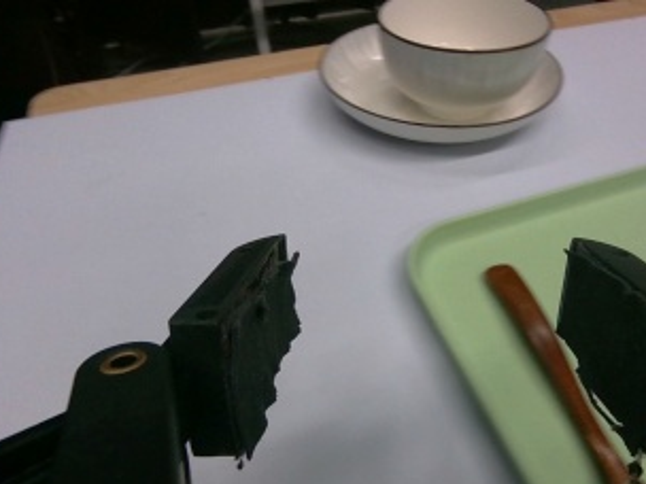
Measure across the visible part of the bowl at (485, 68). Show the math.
Real size: about 10.1 cm
Edge pixels: (385, 60), (540, 60)
Apparent size = 540 - 385 = 155 px
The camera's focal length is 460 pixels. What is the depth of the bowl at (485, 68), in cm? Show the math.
Distance from the camera = focal length * real size / apparent size = 460 * 10.1 / 155 = 30.0 cm
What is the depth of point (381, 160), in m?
0.32
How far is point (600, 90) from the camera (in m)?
0.39
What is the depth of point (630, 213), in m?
0.28
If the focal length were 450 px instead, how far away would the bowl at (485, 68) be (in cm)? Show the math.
Distance from the camera = focal length * real size / apparent size = 450 * 10.1 / 155 = 29.3 cm
